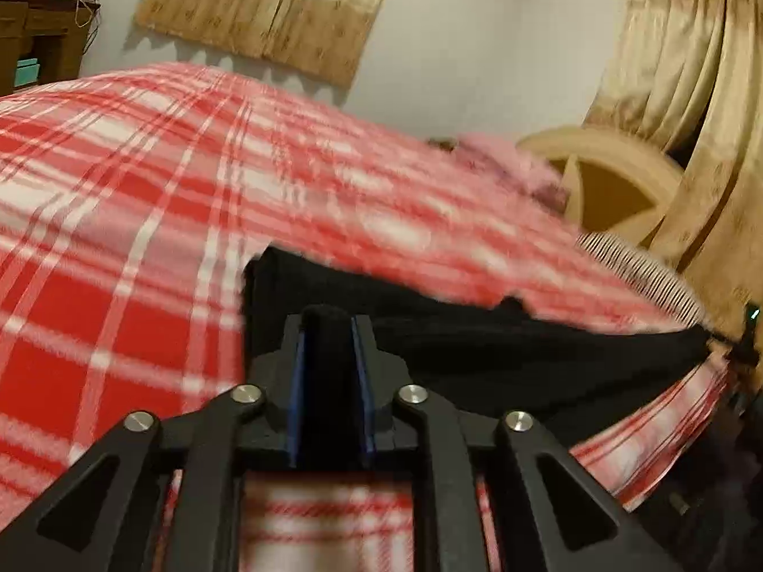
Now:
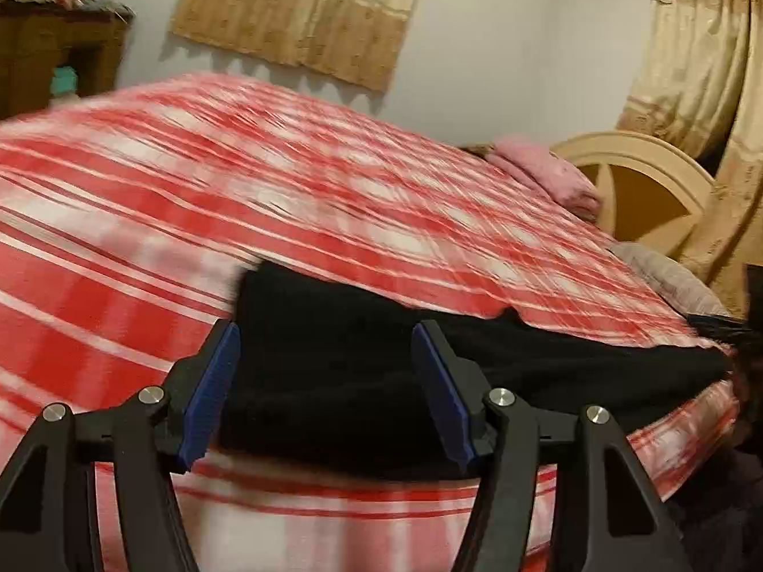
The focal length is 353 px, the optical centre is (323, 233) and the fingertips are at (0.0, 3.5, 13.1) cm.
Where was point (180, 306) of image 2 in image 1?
[185, 304]
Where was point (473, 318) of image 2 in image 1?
[476, 308]
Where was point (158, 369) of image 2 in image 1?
[170, 382]
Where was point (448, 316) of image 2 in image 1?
[454, 306]
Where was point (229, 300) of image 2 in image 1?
[238, 295]
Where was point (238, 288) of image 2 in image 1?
[245, 281]
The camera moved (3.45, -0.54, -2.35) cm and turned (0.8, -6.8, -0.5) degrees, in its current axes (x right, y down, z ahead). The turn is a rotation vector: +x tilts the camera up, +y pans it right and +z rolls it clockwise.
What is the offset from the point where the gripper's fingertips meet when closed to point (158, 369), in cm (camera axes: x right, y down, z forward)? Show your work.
In image 1: (170, 382)
Lens distortion: too large to triangulate
Depth ≈ 14.4 cm
Right of the camera ≈ -7.8 cm
Down from the camera ≈ 6.4 cm
Offset = (right, down, depth) - fingertips = (-7.8, 6.4, 14.4) - (0.0, 3.5, 13.1) = (-7.8, 2.9, 1.3) cm
Between the fingers? no
